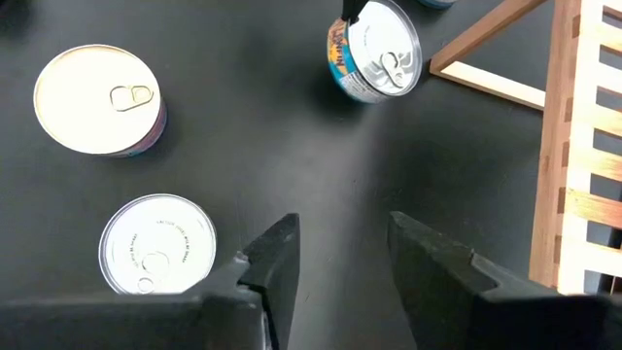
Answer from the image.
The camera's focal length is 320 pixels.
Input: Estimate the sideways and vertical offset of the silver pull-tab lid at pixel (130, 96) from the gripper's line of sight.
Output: 15.0 cm to the left; 2.7 cm up
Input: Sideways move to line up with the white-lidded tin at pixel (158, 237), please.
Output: 13.1 cm to the left
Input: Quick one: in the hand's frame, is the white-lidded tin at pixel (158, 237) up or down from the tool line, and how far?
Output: 7.9 cm down
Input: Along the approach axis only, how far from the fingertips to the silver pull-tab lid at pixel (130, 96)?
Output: 15.4 cm
